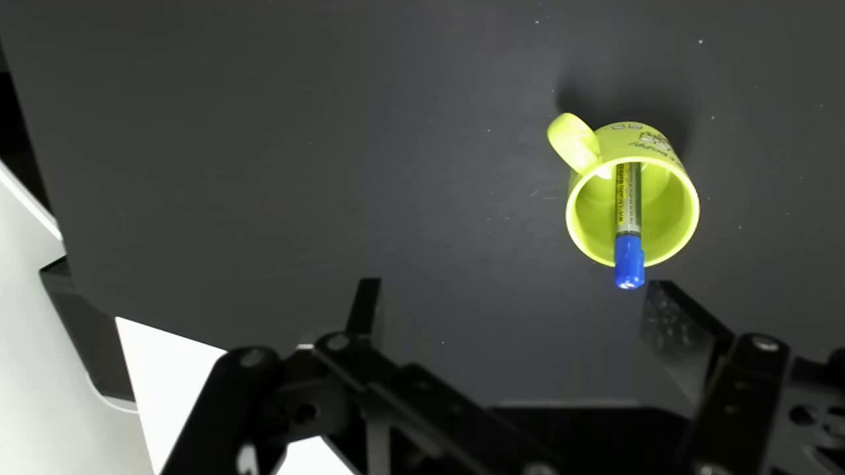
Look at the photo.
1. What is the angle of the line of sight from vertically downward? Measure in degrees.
33 deg
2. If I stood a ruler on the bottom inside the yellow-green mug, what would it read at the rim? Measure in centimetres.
9.0 centimeters
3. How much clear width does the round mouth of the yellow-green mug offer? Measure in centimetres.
8.0 centimeters
